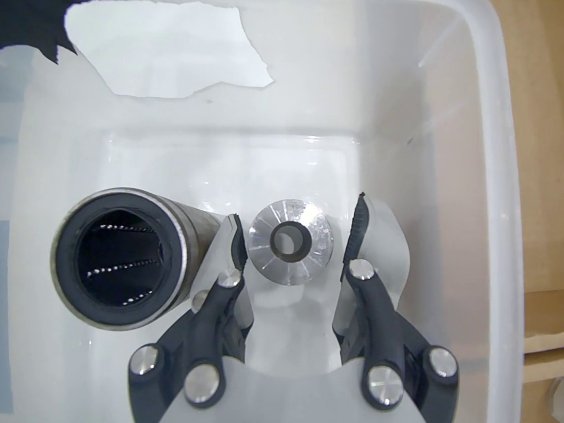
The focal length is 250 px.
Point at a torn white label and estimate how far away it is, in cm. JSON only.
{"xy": [159, 50], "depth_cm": 9.4}
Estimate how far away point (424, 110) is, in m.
0.099
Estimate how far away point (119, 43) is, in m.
0.090
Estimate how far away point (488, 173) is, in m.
0.069
